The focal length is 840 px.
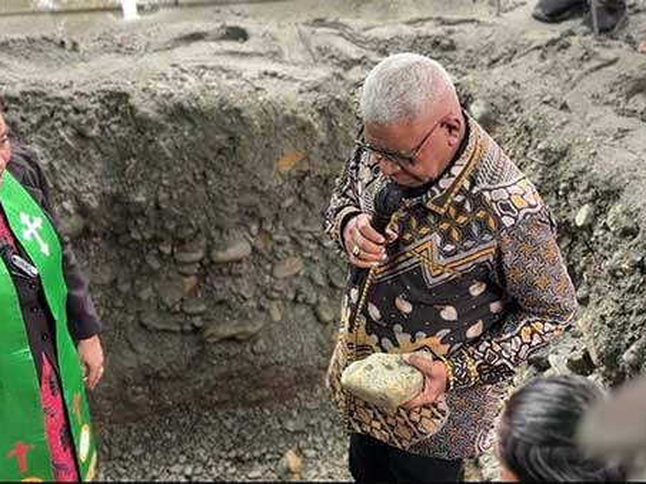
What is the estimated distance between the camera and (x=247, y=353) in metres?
3.78

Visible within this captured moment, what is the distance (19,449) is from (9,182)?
2.41ft

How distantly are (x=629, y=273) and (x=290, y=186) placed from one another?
154 cm

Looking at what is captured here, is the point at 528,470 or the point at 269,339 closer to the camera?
the point at 528,470

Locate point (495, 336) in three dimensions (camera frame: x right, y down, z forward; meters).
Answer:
(0.39, 0.21, 1.86)

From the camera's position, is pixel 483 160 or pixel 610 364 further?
pixel 610 364

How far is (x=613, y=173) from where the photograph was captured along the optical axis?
105 inches

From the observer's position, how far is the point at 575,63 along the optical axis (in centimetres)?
329

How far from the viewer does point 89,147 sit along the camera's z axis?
330 centimetres

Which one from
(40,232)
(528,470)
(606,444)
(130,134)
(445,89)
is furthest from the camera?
(130,134)

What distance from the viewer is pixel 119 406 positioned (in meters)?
3.76

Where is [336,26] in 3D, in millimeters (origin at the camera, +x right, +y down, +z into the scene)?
(61, -971, 3763)

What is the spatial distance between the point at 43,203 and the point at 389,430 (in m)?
1.12

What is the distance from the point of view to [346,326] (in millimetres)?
2038

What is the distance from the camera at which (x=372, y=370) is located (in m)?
1.82

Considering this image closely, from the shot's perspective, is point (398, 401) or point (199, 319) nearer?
point (398, 401)

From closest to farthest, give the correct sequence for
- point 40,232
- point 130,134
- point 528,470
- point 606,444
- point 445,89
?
point 606,444, point 528,470, point 445,89, point 40,232, point 130,134

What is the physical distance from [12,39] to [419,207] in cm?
242

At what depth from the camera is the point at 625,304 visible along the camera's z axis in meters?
2.50

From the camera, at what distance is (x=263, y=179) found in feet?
11.5

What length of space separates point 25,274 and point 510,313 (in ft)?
3.98

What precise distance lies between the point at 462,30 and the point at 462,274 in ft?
7.21

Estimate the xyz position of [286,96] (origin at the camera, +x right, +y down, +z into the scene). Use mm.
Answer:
(-146, -585, 3367)
